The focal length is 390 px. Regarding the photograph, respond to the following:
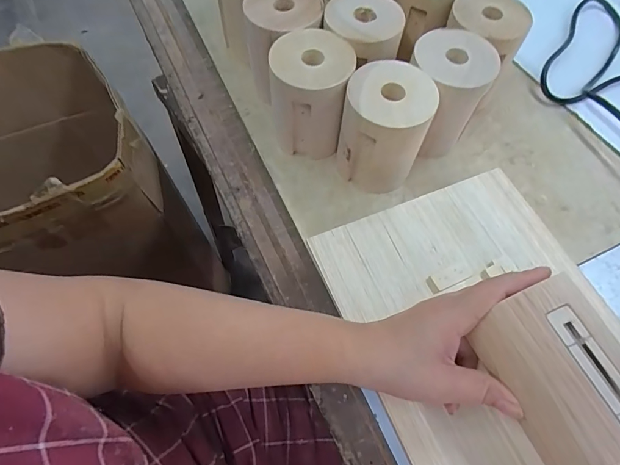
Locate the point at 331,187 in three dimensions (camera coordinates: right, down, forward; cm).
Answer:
(2.2, -4.6, 40.3)

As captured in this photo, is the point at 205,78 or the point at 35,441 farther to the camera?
the point at 205,78

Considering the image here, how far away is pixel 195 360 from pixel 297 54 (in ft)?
0.887

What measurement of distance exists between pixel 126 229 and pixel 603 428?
0.538 metres

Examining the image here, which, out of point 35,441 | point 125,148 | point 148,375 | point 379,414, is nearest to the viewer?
point 35,441

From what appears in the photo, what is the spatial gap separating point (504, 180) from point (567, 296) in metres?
0.170

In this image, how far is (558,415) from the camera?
227mm

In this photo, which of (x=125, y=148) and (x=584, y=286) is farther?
(x=125, y=148)

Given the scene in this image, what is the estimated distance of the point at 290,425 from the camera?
0.393m

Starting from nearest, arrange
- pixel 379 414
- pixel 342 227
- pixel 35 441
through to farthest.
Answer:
pixel 35 441 → pixel 379 414 → pixel 342 227

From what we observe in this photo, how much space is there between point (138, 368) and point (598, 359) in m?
0.287

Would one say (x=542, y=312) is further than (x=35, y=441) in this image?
Yes

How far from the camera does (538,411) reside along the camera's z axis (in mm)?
234

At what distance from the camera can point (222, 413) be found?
36.0 cm

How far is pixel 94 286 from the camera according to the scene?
0.275 meters

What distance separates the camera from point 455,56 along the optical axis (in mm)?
360

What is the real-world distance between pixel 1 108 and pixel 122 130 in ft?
0.883

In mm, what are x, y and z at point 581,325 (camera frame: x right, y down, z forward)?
(164, 56, 236)

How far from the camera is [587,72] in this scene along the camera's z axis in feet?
1.566

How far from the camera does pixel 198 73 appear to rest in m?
0.493

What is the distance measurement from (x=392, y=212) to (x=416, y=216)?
2.2cm

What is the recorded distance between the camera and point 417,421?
28.6 cm

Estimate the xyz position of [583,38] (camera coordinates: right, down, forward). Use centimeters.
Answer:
(34.8, -24.7, 49.9)
